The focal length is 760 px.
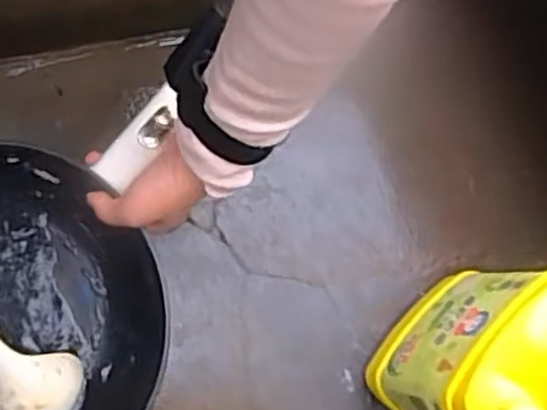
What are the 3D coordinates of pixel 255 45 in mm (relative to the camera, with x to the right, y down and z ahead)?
(-11, -88, 423)

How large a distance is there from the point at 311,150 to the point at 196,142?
29.2cm

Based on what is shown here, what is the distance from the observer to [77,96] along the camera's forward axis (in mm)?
738

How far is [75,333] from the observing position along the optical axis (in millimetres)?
647

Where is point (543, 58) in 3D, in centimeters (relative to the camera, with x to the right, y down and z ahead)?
(25.9, -15.1, 84.9)

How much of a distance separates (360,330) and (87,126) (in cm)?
32.7

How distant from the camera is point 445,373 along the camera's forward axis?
645mm

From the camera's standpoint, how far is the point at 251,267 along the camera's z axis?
77.1cm

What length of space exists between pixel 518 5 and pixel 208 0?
0.341 m

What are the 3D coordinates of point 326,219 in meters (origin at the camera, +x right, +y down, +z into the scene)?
(0.046, 0.013, 0.792)

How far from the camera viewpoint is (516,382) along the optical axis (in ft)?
1.983

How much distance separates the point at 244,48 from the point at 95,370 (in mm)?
344

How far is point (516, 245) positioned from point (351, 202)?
0.527 feet

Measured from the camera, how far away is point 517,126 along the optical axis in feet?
2.809

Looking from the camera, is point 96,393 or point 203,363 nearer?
point 96,393

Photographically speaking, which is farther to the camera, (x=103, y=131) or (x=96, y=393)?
(x=103, y=131)

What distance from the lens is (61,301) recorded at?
0.648 metres

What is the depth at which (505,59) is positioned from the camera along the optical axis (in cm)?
86.6

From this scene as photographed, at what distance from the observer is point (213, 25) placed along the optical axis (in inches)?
20.67

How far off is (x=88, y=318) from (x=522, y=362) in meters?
0.327
